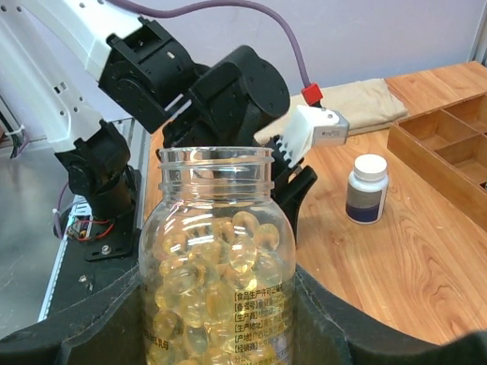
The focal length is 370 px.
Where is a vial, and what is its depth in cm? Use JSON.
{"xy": [367, 180], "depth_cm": 45.2}
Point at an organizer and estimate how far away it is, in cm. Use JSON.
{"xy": [457, 172], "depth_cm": 47.7}
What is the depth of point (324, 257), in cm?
47.2
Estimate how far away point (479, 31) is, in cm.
75.1
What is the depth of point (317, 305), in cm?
9.6
